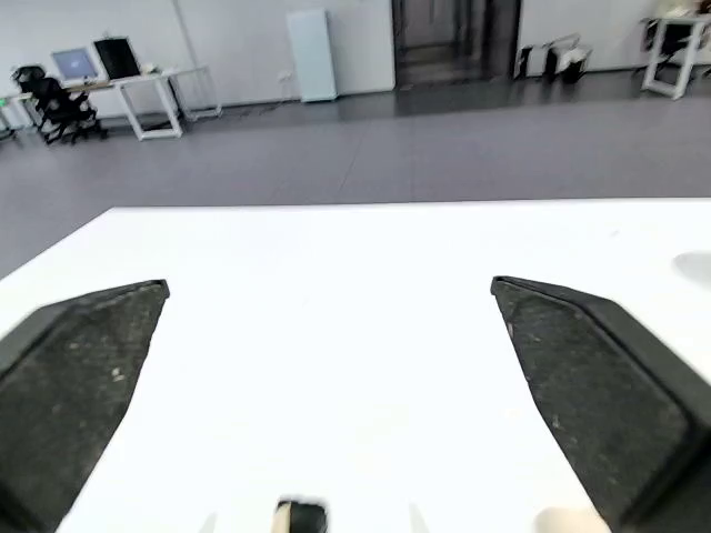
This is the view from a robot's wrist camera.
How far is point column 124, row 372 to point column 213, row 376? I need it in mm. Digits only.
173
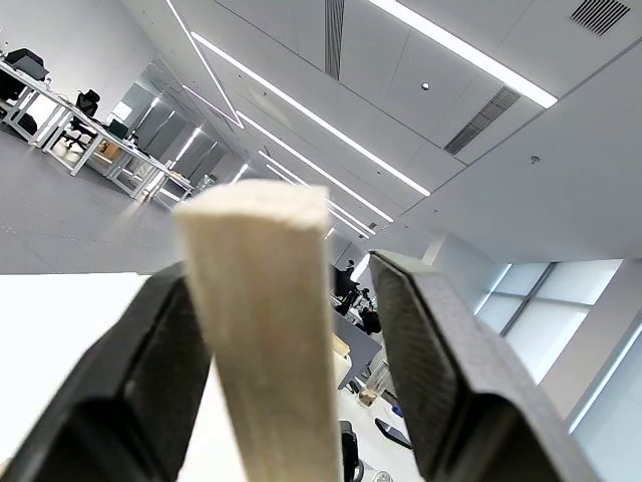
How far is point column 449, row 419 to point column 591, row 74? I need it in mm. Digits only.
2293
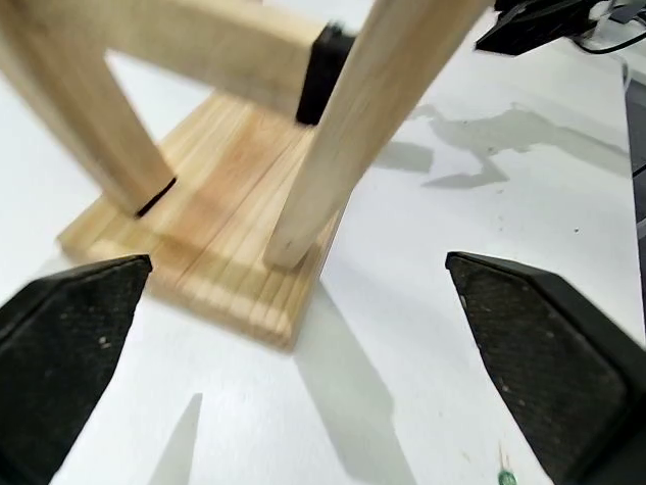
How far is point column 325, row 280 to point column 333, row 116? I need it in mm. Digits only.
130
